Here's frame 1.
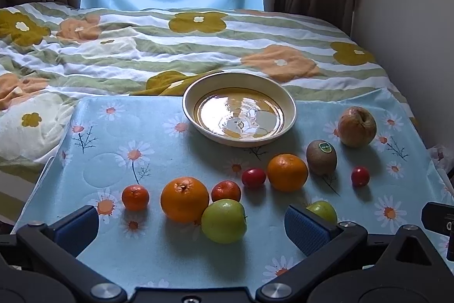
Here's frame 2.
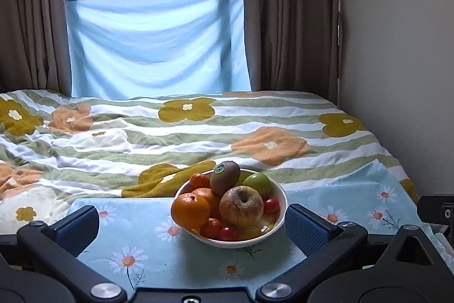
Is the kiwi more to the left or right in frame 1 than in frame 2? Right
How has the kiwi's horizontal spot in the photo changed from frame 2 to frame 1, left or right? Right
